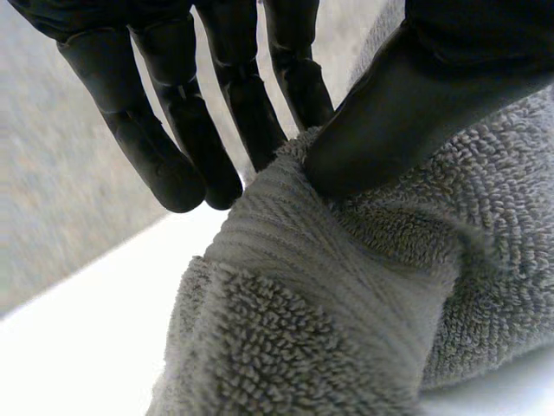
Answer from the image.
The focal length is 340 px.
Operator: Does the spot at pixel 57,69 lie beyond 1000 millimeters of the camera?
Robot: no
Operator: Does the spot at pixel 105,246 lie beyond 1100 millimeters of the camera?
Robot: no
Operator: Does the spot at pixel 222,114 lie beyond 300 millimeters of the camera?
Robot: yes
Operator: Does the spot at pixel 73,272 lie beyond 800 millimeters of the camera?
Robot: no
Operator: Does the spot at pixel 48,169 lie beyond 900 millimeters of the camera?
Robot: no
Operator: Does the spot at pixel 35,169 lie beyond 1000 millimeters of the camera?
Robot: no
